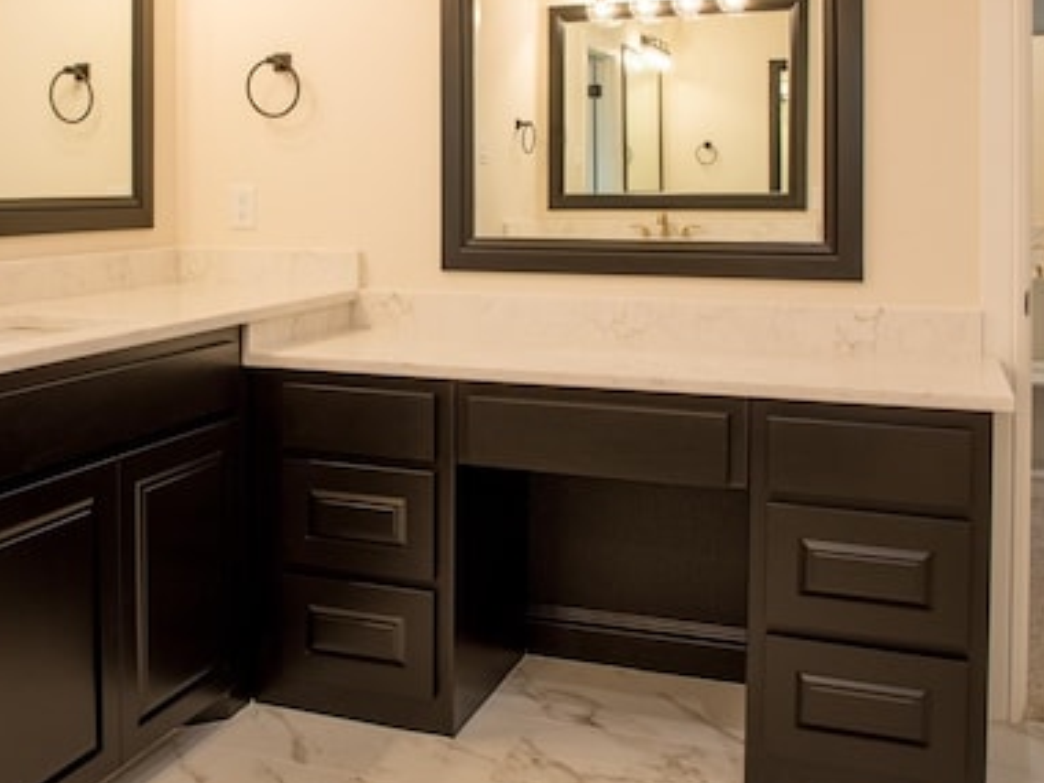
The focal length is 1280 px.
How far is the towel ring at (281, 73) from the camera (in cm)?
339.6
